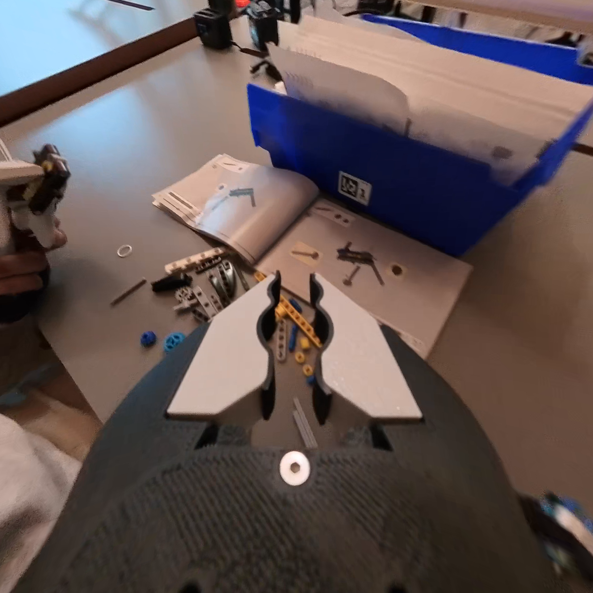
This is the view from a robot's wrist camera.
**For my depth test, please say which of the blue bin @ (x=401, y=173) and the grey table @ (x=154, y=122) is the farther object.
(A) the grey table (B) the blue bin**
A

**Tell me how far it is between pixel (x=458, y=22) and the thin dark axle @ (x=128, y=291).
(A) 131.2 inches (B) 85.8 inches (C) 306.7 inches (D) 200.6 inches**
B

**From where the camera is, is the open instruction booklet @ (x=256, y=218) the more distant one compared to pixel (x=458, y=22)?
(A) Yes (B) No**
B

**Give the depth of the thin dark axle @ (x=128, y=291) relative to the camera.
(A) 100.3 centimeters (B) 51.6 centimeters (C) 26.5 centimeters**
C

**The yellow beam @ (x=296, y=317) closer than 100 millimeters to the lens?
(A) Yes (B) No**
B

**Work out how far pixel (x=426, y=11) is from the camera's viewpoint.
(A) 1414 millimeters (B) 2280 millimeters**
A

